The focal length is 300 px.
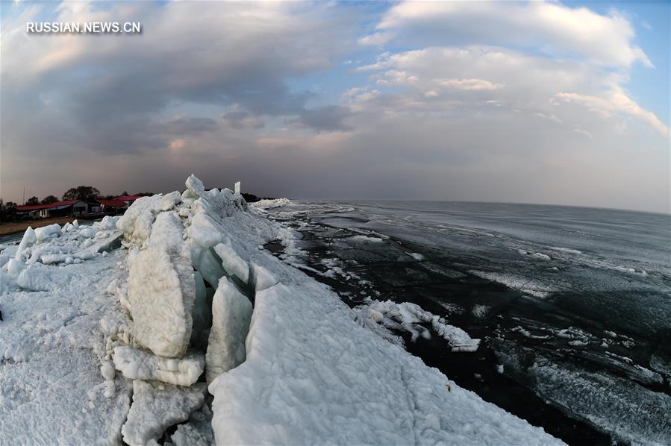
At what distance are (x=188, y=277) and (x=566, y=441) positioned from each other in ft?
22.0

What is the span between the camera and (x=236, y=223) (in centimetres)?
1800

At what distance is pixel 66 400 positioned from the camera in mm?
3949

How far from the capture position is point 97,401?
13.1 ft

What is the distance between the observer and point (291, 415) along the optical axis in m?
3.32

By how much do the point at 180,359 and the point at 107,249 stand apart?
6770 mm

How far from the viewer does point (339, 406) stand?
380cm

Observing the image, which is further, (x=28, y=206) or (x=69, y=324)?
(x=28, y=206)

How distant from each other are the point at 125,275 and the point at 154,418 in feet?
14.4

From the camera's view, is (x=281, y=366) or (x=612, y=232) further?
(x=612, y=232)

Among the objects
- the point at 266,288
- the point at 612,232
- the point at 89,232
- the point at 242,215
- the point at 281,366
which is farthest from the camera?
the point at 612,232

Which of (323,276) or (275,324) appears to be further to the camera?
(323,276)

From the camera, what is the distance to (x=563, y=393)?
6074 millimetres

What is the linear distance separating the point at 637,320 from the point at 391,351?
9.87 meters

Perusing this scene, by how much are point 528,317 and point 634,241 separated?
33.8 meters

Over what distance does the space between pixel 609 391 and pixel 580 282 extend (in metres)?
9.76

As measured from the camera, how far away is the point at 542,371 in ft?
22.1

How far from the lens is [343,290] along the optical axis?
1077cm

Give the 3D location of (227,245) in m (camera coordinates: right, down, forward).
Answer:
(-2.28, 0.46, 6.38)

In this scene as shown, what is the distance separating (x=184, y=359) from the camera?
4.27 m

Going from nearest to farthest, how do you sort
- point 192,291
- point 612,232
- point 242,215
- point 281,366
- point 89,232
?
point 281,366, point 192,291, point 89,232, point 242,215, point 612,232

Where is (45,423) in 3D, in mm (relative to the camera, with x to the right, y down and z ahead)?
(-3524, 2432, 3680)

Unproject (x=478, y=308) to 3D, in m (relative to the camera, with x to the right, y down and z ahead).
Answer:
(4.78, 2.85, 10.10)
